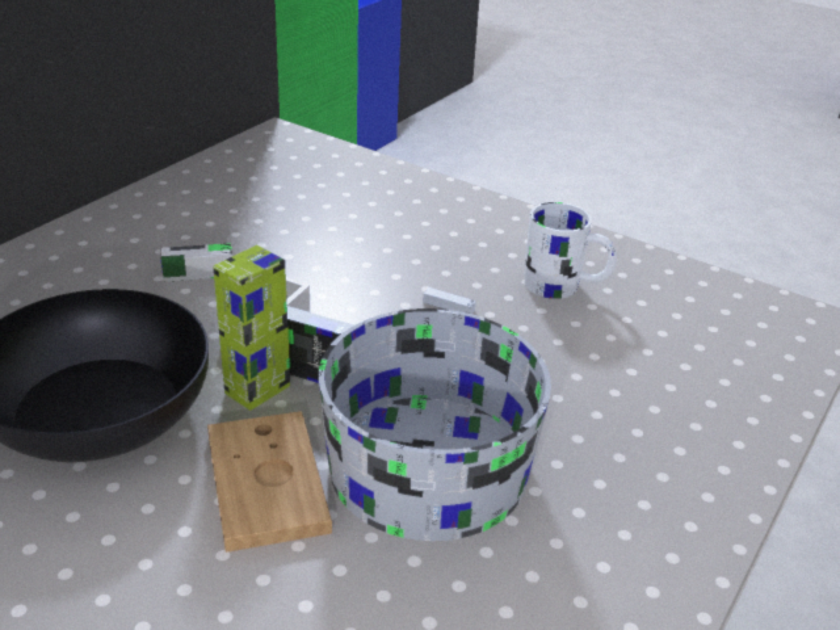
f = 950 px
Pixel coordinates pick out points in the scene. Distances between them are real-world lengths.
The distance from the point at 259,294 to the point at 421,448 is 21 cm.
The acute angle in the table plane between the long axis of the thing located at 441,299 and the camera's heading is 67°.
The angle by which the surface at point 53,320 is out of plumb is 18°.
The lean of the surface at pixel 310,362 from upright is 0°.
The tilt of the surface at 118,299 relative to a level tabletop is 84°.
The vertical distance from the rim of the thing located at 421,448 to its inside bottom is 10 cm.
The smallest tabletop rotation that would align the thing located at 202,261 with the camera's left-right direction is 12°.
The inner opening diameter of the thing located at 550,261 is 6 cm.
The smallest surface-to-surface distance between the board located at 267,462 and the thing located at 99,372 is 2 cm.
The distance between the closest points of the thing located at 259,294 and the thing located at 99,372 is 1 cm.
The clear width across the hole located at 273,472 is 4 cm.
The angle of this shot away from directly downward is 55°.
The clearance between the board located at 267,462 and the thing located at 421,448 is 1 cm.
